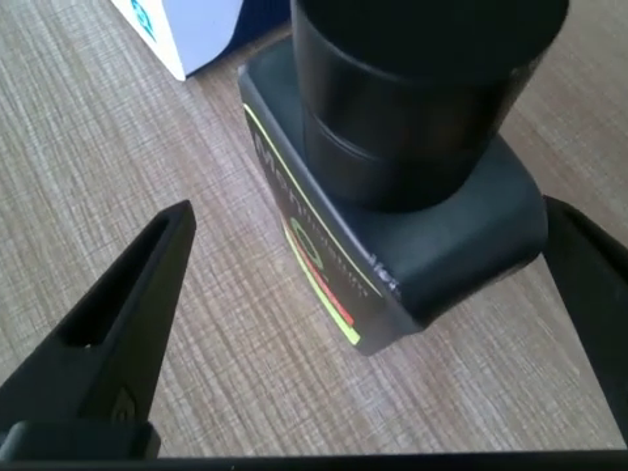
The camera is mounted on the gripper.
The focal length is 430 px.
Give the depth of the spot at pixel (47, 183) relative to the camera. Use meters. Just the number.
0.184
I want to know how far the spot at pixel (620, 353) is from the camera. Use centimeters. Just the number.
8.4
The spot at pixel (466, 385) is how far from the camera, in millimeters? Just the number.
159
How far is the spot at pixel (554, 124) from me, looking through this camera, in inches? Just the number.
7.5
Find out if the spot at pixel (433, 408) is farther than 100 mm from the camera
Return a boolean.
True
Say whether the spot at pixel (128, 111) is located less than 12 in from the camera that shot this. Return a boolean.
True
